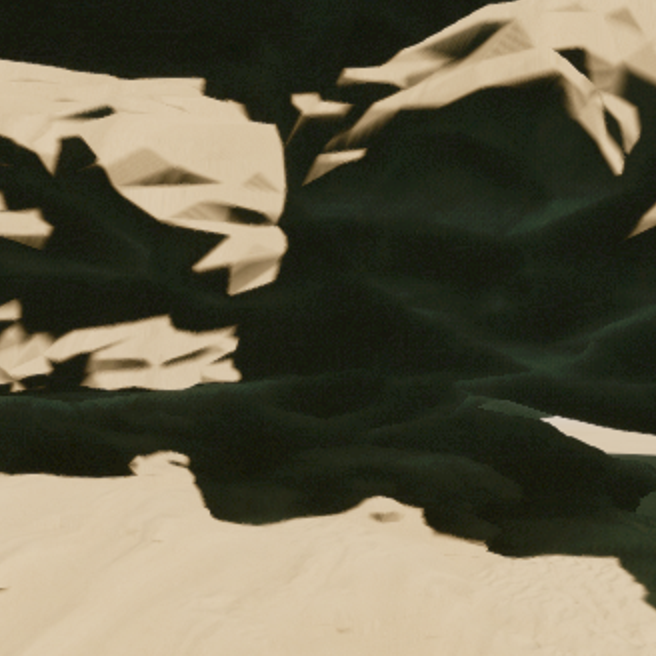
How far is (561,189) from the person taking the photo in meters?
11.4

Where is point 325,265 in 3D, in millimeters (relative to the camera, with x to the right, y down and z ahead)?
(0, -1439, 14031)

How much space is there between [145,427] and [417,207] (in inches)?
313

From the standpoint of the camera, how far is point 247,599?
11.2 m

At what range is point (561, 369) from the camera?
17380 millimetres

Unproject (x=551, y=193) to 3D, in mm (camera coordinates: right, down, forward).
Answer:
(4229, -2567, 11445)

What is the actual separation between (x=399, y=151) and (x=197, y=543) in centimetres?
796

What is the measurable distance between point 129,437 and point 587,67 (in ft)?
38.7

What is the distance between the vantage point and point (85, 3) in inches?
609

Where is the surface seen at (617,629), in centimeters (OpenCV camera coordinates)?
(506, 516, 1119)

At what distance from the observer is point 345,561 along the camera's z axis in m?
12.1

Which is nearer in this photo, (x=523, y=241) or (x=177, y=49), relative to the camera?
(x=523, y=241)

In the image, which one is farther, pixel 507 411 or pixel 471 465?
pixel 507 411

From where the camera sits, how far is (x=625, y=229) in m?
11.4

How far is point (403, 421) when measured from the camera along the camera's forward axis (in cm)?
1817

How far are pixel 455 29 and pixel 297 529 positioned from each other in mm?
10048

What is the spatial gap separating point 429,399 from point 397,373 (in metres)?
1.82

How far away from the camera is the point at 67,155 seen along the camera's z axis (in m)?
12.0

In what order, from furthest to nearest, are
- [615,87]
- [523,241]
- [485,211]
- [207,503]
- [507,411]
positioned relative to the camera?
1. [507,411]
2. [207,503]
3. [523,241]
4. [485,211]
5. [615,87]

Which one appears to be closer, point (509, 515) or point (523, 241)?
point (523, 241)

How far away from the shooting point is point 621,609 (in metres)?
11.8

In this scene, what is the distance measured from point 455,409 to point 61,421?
422 inches

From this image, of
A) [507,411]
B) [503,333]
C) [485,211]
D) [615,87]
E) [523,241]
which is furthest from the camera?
[507,411]
